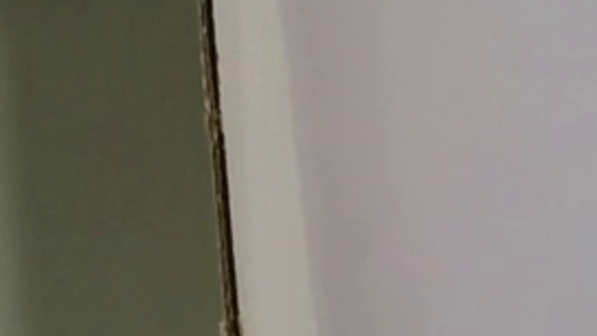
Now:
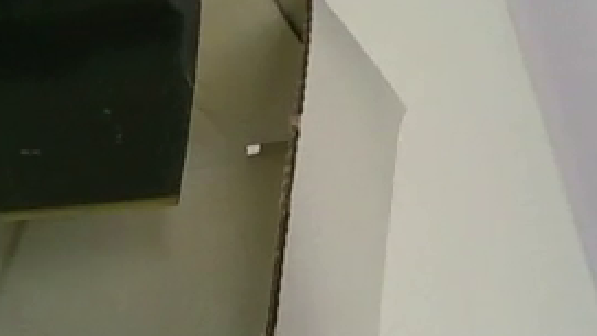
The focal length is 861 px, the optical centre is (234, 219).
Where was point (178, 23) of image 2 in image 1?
moved
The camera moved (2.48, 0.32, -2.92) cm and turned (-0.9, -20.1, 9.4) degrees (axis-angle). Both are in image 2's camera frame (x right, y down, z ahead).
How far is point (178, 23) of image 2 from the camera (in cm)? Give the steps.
Same point in image 1: it moved, so can't triangulate
Depth ≈ 10.7 cm
